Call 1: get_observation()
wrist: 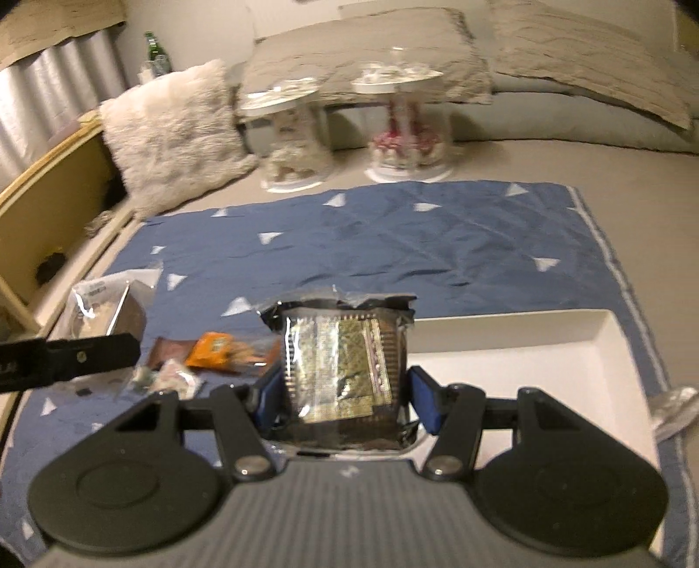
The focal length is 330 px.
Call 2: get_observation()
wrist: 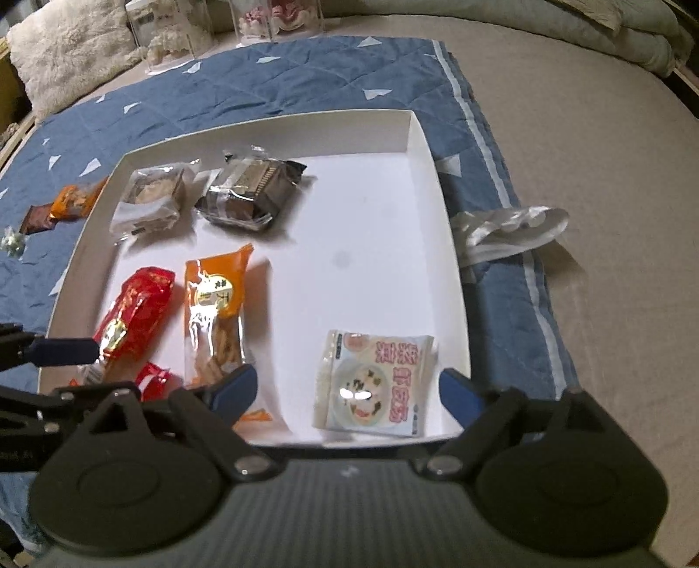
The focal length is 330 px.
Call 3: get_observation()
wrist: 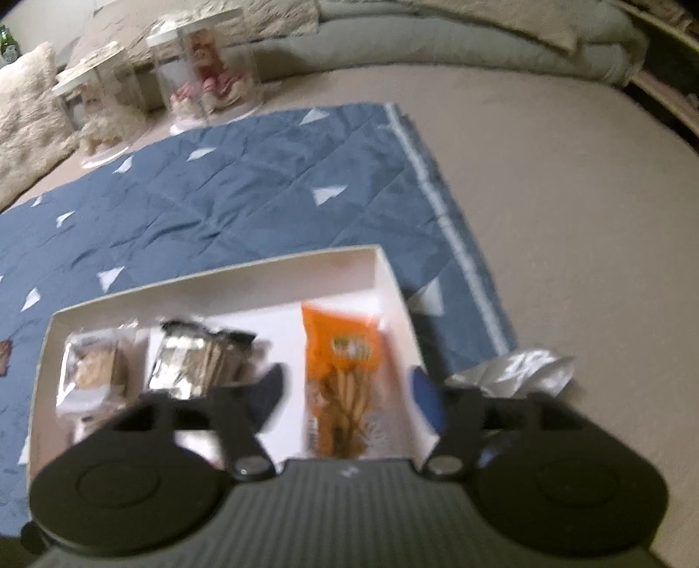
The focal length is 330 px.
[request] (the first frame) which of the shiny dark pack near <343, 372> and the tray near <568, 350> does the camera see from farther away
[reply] The tray.
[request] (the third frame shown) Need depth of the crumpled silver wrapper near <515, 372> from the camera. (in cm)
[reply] 20.0 cm.
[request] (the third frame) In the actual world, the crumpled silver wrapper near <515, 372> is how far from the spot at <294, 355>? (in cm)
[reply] 16.2 cm.
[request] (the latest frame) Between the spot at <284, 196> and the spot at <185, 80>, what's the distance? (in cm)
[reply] 42.6 cm.
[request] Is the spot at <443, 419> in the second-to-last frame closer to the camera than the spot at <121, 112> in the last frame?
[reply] Yes.
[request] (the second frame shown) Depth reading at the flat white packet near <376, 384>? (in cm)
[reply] 19.4 cm.
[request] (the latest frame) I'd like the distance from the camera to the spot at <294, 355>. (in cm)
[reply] 23.9 cm.
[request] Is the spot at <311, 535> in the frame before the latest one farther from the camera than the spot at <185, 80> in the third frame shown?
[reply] No.
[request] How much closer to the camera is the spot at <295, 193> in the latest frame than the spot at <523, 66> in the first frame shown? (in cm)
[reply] 24.3 cm.
